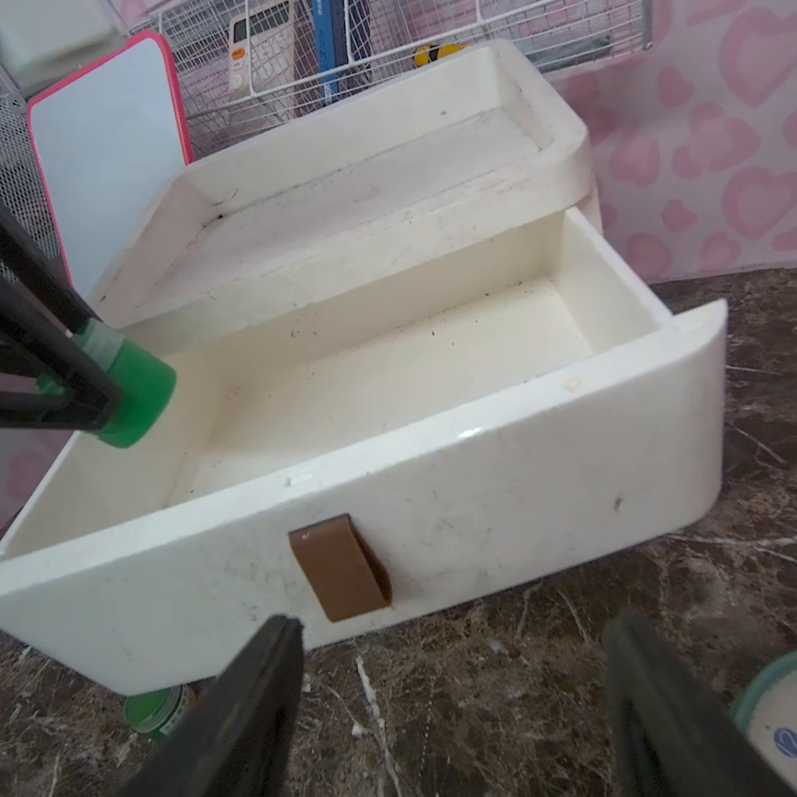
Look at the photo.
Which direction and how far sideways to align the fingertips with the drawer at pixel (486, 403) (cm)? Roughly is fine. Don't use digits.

One centimetre to the right.

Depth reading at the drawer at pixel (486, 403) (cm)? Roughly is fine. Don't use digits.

Fourteen centimetres.

